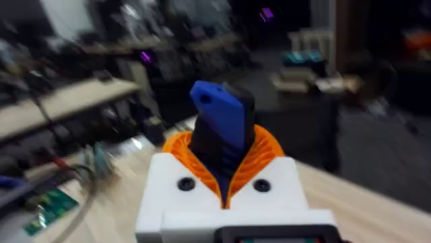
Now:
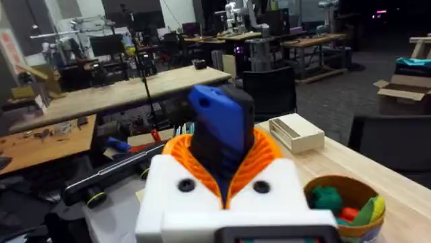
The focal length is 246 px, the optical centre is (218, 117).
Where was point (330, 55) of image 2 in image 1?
[232, 56]
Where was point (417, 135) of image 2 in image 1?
[297, 117]
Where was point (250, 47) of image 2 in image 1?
[158, 55]
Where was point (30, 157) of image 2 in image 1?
out of view
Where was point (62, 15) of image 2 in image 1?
out of view
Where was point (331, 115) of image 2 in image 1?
hidden
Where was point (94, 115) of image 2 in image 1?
out of view
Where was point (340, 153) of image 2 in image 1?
hidden
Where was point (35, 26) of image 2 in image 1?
out of view
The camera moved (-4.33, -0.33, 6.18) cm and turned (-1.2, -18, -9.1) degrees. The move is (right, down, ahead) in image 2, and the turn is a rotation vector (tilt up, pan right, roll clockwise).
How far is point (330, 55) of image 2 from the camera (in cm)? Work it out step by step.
Match in image 1: (232, 56)
Lens distortion: small
With the camera's turn undone = (232, 56) rotated by (1.2, 18, 9.1) degrees = (325, 55)
Disparity in x = 325 - 330 = -5 px, too small to triangulate
Estimated depth ≈ 442.2 cm
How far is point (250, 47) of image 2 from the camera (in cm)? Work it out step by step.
Match in image 1: (158, 55)
Lens distortion: small
With the camera's turn undone = (158, 55) rotated by (1.2, 18, 9.1) degrees = (247, 48)
Disparity in x = 247 - 250 = -3 px, too small to triangulate
Estimated depth ≈ 403.0 cm
